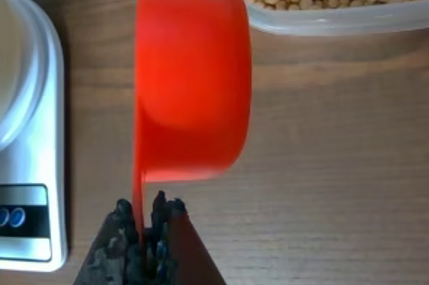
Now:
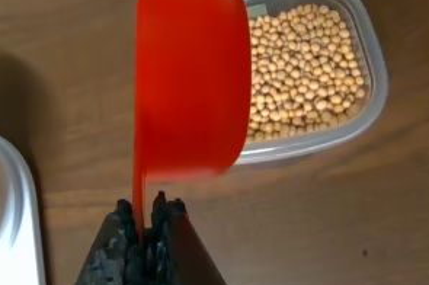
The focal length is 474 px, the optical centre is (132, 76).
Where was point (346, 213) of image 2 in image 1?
out of view
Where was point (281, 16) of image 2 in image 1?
out of view
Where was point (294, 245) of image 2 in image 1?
[374, 156]
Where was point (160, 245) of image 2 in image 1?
on the gripper
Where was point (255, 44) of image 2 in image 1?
out of view
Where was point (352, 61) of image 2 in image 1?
out of view
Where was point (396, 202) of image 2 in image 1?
out of view
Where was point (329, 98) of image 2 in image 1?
out of view
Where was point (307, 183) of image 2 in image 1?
[403, 84]
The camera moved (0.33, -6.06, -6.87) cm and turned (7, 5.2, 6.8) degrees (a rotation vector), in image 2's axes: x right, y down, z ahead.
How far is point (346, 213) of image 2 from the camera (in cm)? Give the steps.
Same point in image 1: out of view, so can't triangulate
Depth by eye ≈ 35.0 cm
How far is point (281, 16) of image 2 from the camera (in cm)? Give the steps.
Same point in image 1: out of view, so can't triangulate
Depth by eye ≈ 35.4 cm
